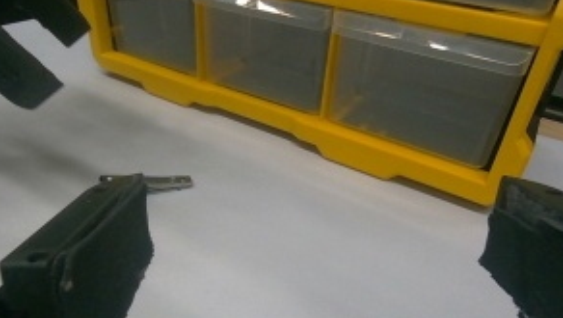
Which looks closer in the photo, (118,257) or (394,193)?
(118,257)

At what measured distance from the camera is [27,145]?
31.0cm

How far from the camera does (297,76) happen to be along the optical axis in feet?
1.039

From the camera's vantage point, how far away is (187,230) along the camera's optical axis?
0.799ft

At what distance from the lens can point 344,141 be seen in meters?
0.303

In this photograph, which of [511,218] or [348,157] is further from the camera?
[348,157]

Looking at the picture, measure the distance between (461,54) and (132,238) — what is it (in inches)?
8.55

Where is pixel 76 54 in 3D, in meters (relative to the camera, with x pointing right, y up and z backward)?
(-0.235, 0.119, -0.478)

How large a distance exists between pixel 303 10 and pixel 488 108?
0.434ft

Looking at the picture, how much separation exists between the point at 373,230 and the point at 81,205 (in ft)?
0.664

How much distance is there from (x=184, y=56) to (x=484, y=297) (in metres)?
0.295

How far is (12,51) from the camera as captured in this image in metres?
0.193

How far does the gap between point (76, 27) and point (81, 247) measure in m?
0.269

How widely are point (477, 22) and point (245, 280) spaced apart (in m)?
0.187

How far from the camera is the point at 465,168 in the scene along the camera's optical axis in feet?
0.898

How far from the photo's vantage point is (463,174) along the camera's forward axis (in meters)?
0.270

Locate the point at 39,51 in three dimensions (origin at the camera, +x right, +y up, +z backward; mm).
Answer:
(-280, 124, -482)

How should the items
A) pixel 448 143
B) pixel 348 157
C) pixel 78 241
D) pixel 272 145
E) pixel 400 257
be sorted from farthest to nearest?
pixel 272 145, pixel 348 157, pixel 448 143, pixel 400 257, pixel 78 241

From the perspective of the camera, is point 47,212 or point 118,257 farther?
point 47,212

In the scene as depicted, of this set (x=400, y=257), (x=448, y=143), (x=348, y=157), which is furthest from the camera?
(x=348, y=157)

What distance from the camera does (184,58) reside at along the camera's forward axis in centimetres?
37.1

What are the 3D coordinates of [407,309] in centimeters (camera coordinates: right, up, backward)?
(6.2, -7.4, -20.5)

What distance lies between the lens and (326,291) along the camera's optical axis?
0.694 ft
